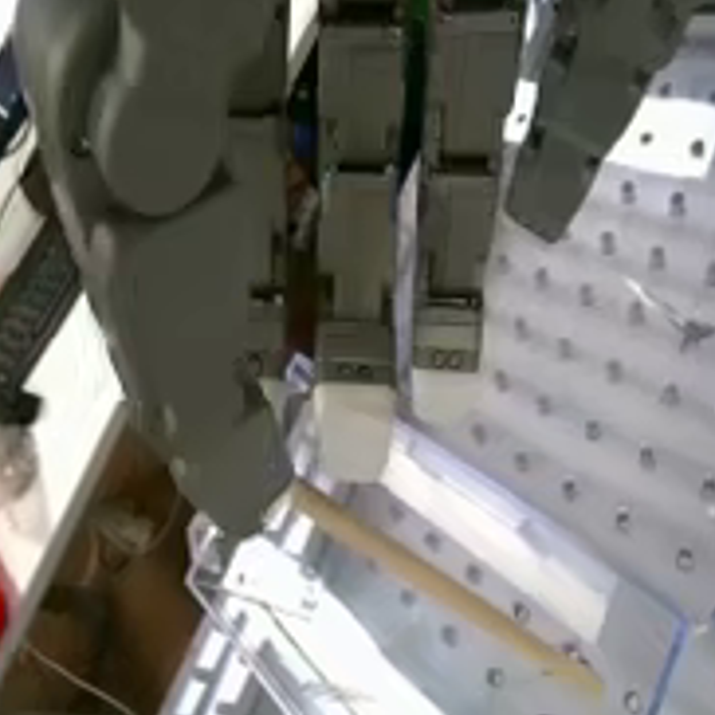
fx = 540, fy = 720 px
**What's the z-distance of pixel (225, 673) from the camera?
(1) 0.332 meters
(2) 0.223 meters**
1

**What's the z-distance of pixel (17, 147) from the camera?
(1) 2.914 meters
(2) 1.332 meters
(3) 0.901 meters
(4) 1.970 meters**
3

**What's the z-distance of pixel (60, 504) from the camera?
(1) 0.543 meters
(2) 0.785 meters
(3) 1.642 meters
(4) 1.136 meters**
1

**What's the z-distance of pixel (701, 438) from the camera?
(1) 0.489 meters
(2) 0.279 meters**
2

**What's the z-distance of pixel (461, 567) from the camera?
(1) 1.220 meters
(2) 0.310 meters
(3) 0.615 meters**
2

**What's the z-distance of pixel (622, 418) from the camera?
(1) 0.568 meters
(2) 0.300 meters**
2

